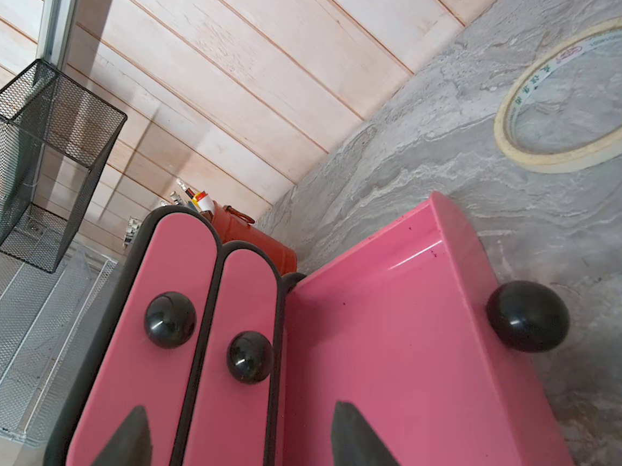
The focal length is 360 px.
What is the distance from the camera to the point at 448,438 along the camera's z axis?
216 mm

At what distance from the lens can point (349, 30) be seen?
431 millimetres

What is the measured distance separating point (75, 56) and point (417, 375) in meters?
0.57

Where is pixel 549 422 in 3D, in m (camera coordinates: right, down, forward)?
(0.101, 0.076, 0.183)

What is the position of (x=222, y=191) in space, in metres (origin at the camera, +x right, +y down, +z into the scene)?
(-0.166, -0.071, 0.637)

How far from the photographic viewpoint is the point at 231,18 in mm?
428

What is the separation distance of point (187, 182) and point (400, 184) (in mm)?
410

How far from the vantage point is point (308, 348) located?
1.072 ft

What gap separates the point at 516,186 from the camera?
0.26m

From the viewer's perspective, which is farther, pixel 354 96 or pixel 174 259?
pixel 354 96

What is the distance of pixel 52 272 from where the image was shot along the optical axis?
1.985ft

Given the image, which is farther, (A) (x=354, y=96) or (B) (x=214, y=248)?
(A) (x=354, y=96)

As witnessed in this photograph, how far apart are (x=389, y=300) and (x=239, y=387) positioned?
12.7cm

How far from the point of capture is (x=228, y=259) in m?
0.28

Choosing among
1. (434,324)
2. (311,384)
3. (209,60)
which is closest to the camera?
(434,324)

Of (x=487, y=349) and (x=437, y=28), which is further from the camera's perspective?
(x=437, y=28)

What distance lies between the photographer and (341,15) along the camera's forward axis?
419 mm

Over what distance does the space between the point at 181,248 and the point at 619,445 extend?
9.34 inches

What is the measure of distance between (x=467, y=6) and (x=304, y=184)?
261 mm

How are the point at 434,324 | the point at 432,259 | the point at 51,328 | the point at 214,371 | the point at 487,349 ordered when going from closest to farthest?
the point at 487,349 < the point at 214,371 < the point at 434,324 < the point at 432,259 < the point at 51,328

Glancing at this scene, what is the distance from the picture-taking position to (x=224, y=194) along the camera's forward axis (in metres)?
0.64

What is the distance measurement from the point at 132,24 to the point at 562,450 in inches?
21.67

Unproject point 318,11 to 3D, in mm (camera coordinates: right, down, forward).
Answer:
(5, -239, 418)
